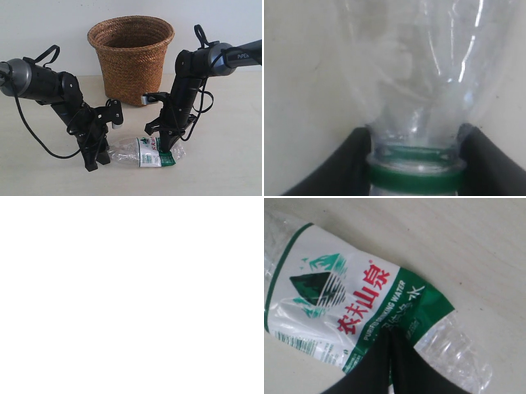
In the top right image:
Can you measure pixel [475, 188] to pixel [488, 89], in centimeters? Return JSON.
Answer: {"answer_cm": 5.3}
What's the distance to pixel [297, 161] from the camera position, in centimeters? Return JSON.
Answer: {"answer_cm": 14.2}
How far from the camera would you say pixel [389, 151] is, in centimeters? Return JSON.
Answer: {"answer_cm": 11.6}
